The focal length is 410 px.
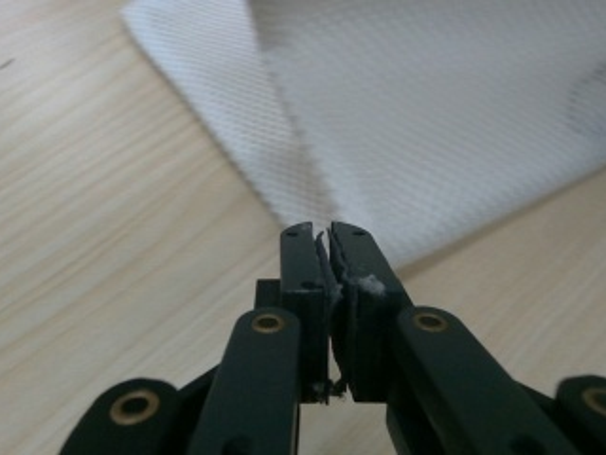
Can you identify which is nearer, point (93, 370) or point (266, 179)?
point (93, 370)

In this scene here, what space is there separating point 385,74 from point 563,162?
0.289 ft

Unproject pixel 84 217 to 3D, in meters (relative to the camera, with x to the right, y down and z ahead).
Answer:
(-0.092, -0.004, 0.169)

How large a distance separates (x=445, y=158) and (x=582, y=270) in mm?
68

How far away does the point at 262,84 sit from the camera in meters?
0.200

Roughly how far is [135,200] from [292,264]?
0.116 meters

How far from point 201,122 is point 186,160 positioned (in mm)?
22

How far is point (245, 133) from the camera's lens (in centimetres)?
18.7

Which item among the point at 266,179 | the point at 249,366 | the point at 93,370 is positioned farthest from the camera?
the point at 266,179

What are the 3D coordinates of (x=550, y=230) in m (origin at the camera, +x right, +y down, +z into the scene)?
(0.099, 0.001, 0.168)

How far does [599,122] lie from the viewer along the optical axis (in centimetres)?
18.7

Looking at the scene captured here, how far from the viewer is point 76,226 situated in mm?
167

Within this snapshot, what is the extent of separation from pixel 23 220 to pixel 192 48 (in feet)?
0.379

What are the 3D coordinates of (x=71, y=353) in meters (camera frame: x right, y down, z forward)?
(-0.084, 0.045, 0.144)

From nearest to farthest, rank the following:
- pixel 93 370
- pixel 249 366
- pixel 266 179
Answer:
pixel 249 366, pixel 93 370, pixel 266 179

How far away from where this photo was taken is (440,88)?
19.8cm

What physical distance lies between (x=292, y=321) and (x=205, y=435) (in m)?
0.025

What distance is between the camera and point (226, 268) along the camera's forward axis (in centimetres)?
15.9

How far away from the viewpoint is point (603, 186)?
0.177 meters

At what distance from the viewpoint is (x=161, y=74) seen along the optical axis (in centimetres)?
20.4

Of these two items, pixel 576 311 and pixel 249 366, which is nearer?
pixel 249 366

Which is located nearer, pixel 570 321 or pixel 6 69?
pixel 570 321

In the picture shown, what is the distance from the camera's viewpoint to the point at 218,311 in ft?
0.495
